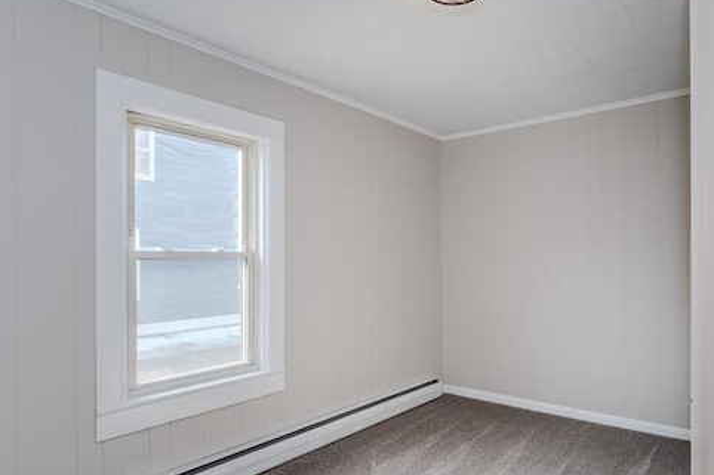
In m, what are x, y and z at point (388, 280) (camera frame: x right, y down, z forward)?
(0.28, 0.37, 3.97)

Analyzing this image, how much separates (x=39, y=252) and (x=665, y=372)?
3.95m

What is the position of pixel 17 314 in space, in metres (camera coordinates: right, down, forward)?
(-1.43, 0.33, 2.07)

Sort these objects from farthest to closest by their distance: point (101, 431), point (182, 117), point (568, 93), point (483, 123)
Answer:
point (483, 123) > point (568, 93) > point (182, 117) > point (101, 431)

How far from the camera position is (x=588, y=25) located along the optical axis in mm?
2375

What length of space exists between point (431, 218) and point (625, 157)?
1728 mm

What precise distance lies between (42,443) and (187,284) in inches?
39.0

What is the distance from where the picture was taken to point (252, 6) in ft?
7.64

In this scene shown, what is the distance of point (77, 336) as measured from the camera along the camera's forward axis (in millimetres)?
2225

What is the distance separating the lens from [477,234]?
4334 millimetres

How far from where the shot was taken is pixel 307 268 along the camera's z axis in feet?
10.8

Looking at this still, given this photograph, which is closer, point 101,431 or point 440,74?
point 101,431

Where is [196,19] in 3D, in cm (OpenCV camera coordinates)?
(-80, -109, 247)

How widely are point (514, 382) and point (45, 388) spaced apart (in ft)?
11.2

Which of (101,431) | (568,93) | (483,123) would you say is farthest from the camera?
(483,123)

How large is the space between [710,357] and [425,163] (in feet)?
10.9

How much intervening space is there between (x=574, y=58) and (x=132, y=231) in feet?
8.82

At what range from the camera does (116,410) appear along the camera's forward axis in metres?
2.30

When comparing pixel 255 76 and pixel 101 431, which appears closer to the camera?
pixel 101 431

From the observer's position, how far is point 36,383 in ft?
6.88

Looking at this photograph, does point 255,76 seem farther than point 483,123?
No

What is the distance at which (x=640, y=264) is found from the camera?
342 centimetres

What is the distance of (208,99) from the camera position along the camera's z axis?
9.06ft
